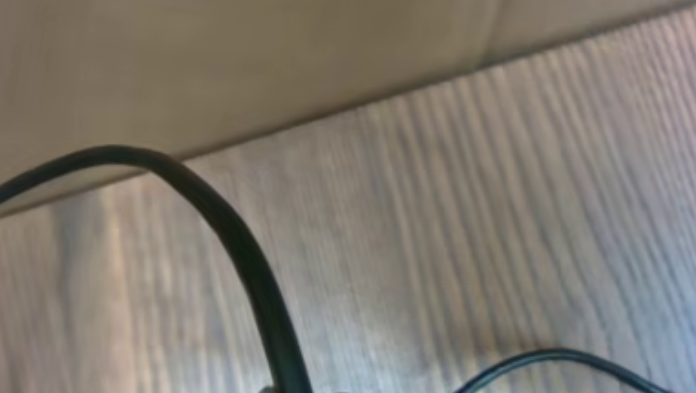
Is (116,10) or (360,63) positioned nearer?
(116,10)

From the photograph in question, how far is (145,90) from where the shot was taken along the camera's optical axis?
203 mm

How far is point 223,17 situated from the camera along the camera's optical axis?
173 mm

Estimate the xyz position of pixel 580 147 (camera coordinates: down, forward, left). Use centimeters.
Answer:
(-2.2, 27.5, -10.5)

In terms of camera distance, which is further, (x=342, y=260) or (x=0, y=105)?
(x=342, y=260)

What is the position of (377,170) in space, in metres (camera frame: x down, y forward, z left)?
(-0.012, 0.284, -0.013)

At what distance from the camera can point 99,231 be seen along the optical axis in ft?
0.963

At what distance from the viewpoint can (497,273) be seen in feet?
0.889

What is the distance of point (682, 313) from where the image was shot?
0.260 metres

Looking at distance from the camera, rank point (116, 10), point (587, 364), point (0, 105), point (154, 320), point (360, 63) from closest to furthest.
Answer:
1. point (116, 10)
2. point (0, 105)
3. point (360, 63)
4. point (587, 364)
5. point (154, 320)

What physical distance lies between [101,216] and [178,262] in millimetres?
48

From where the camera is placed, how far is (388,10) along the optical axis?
201mm

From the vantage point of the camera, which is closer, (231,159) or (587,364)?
(587,364)

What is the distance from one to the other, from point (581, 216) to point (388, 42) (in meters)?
0.120

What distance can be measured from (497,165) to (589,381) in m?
0.103

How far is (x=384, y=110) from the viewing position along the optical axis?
0.940ft

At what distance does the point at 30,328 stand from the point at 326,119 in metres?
0.182

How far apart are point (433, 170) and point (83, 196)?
0.577 feet

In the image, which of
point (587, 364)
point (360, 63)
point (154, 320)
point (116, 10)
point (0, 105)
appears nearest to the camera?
point (116, 10)

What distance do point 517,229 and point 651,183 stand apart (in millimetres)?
61

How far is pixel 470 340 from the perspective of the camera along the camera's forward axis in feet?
0.878

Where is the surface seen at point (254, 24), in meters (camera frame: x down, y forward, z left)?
(-0.053, 0.183, 0.029)

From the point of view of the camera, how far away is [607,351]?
0.261 metres
